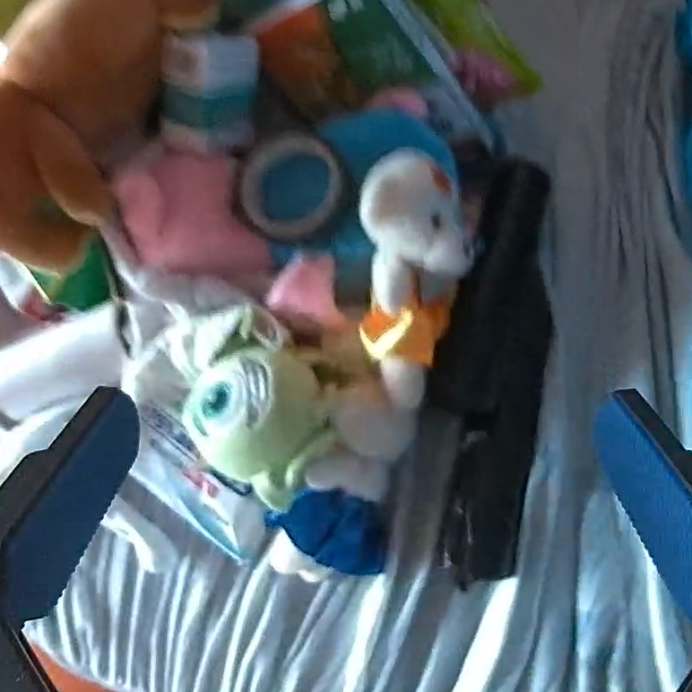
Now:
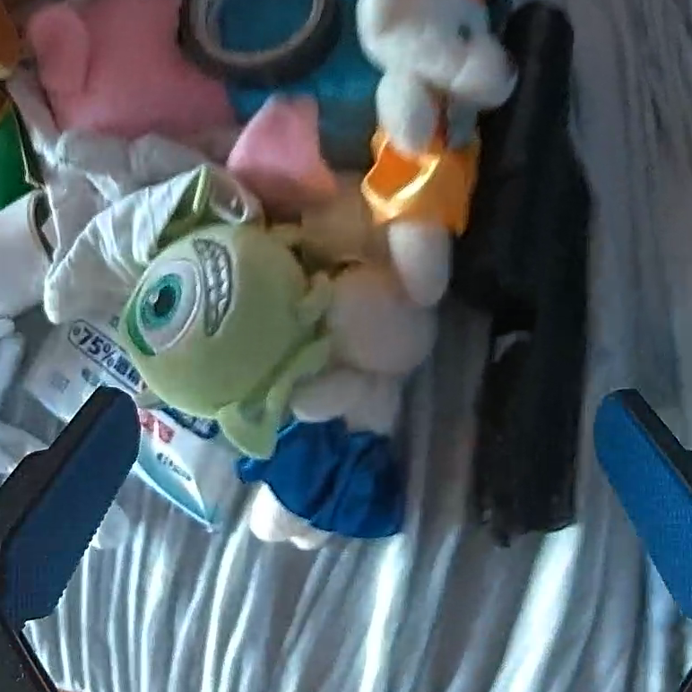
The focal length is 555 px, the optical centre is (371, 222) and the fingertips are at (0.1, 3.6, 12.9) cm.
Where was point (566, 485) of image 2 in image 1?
[510, 546]
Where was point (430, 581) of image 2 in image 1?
[402, 611]
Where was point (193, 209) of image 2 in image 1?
[241, 335]
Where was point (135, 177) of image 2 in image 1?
[198, 306]
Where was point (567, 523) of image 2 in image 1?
[510, 574]
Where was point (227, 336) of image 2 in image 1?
[263, 428]
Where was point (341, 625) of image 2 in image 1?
[333, 641]
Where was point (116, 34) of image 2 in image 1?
[183, 194]
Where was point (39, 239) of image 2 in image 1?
[120, 340]
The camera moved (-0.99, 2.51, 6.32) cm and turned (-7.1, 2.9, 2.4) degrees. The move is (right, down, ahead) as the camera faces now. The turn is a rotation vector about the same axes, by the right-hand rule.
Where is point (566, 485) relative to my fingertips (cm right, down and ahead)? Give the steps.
Match in image 1: (510, 546)
Lens distortion: noticeable, but triangulation still works here
Without the rotation = (510, 546) rotated by (7.1, -2.9, -2.4) degrees = (484, 452)
Disparity in x = 484 - 566 = -82 px
Pixels from centre = 484 - 371 = 113 px
Depth = (focal length * move right - pixels from centre * move ahead) / disparity = (555 * (-0.99) - 113 * 6.32) / (-82) = (-549.45 - 714.16) / (-82) = -1263.61 / (-82) = 15.4 cm
Right of the camera ~ 6.2 cm
Down from the camera ~ 8.3 cm
Offset = (right, down, depth) - fingertips = (6.2, 8.3, 15.4) - (0.1, 3.6, 12.9) = (6.1, 4.7, 2.5) cm
Between the fingers? no
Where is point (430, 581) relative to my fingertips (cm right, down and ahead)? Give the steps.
Match in image 1: (402, 611)
Lens distortion: too large to triangulate
Depth ~ 15.6 cm
Right of the camera ~ 2.0 cm
Down from the camera ~ 12.0 cm
Offset = (right, down, depth) - fingertips = (2.0, 12.0, 15.6) - (0.1, 3.6, 12.9) = (1.9, 8.4, 2.7) cm
Between the fingers? no
